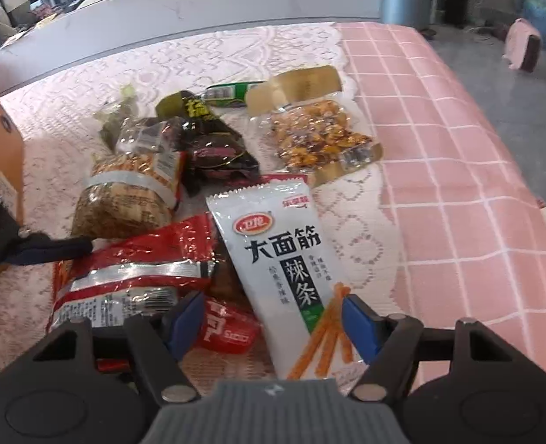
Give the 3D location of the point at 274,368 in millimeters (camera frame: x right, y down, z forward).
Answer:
(1, 81, 167)

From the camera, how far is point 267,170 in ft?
0.829

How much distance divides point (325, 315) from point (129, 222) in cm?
12.7

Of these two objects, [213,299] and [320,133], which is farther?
[320,133]

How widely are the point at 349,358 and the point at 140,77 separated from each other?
0.402m

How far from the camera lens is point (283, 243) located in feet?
0.567

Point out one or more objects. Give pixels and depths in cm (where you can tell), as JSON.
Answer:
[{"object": "white spicy-strip packet", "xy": [280, 260], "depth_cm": 17.0}, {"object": "dark maroon packet", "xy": [215, 151], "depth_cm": 23.4}, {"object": "brown packet", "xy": [128, 195], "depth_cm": 18.7}, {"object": "lace cloth", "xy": [76, 103]}, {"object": "green packet", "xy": [233, 92], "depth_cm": 29.1}, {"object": "pink checked cloth", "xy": [454, 147], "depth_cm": 25.5}]

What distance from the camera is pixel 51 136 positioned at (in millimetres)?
329

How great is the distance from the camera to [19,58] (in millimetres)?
1384

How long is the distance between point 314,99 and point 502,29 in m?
1.932

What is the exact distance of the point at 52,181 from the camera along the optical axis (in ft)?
0.912

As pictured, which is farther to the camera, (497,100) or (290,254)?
(497,100)

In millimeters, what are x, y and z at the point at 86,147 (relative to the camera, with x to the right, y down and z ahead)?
(-199, -79, 300)

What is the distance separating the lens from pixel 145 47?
17.17 inches

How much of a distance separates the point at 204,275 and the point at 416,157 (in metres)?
0.196

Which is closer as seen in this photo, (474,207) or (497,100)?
(474,207)

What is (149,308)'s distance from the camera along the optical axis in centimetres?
15.1

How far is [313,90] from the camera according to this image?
0.272 meters
